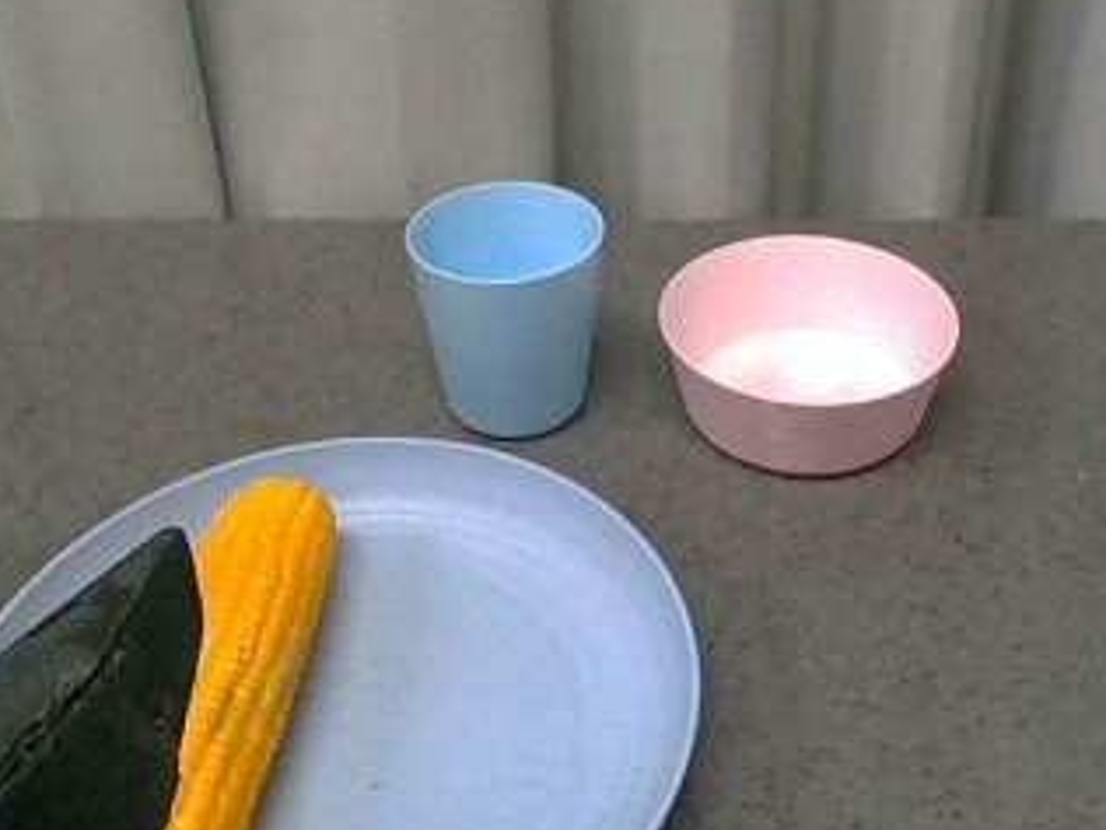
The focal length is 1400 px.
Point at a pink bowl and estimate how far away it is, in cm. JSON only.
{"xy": [813, 341], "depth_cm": 60.6}
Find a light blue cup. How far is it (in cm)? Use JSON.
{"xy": [502, 250], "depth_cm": 57.9}
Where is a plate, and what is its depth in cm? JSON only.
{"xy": [484, 751], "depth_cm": 42.3}
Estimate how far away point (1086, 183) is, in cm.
71.8
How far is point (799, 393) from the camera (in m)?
0.579
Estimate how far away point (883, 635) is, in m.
0.465
